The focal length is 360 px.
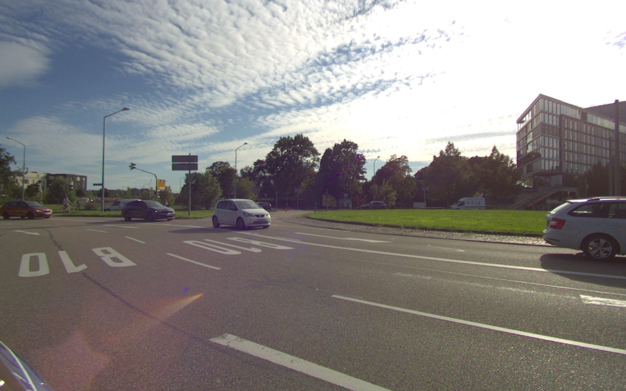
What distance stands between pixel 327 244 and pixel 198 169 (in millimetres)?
20398

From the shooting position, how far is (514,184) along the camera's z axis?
67316 mm

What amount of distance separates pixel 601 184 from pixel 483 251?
3375 inches

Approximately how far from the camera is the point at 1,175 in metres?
51.3

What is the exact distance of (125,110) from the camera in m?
35.3

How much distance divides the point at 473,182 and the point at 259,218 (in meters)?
62.6

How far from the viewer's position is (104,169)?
35.8 meters

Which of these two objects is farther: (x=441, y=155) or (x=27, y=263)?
(x=441, y=155)

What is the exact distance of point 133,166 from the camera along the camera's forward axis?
44.2 metres

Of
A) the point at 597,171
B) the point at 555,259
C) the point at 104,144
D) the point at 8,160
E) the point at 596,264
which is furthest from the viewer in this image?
the point at 597,171

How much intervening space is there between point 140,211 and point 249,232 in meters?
12.9

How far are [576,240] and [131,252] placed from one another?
11.5 meters

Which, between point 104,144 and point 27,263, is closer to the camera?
point 27,263

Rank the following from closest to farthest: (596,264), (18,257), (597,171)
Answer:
(596,264), (18,257), (597,171)

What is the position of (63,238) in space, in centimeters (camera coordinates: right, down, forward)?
(-1038, 172, 1495)

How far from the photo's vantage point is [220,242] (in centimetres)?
1248

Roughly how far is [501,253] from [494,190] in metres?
63.2

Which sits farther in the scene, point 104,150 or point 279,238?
point 104,150

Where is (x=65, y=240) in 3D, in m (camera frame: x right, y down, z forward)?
(-9.62, 1.72, 13.94)

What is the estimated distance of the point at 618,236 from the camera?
8.23 metres

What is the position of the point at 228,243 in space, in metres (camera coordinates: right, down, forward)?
(-2.86, 1.57, 12.16)

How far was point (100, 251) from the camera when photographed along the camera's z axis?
10606mm

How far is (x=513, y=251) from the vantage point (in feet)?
32.7
